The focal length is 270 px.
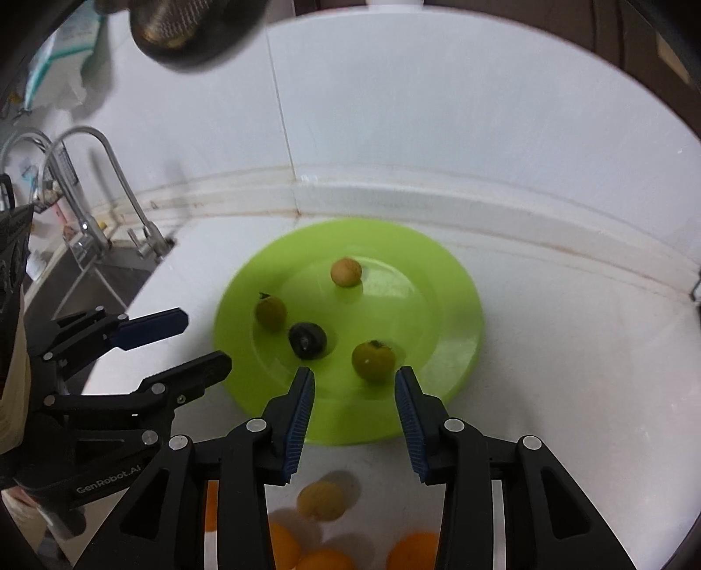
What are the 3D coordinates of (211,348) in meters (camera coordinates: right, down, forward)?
(-0.129, 0.043, 0.218)

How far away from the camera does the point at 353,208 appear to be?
1.023ft

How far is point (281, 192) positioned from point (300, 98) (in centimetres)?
12.5

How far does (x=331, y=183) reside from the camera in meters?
0.30

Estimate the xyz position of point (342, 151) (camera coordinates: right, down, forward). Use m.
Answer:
(-0.013, -0.167, 0.270)

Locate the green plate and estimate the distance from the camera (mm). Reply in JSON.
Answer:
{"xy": [451, 307], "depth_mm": 206}

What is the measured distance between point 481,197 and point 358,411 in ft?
0.81

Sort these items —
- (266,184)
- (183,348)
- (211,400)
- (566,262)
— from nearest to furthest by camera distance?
(211,400) → (183,348) → (566,262) → (266,184)

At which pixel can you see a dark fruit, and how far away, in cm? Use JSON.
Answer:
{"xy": [307, 340], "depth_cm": 18.5}

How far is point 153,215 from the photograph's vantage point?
1.289 feet

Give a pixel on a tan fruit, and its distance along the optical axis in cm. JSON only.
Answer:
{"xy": [346, 271], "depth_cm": 22.8}

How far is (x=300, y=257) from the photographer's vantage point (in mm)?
263

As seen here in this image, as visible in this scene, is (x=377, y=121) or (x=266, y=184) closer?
(x=377, y=121)

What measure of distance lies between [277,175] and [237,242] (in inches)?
3.90

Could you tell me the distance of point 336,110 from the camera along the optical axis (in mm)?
231

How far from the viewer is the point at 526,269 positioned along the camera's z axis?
0.811 feet

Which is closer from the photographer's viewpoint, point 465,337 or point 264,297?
point 465,337

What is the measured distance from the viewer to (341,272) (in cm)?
23.0

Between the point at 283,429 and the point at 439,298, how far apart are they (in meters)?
0.17

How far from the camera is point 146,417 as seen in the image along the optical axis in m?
0.08
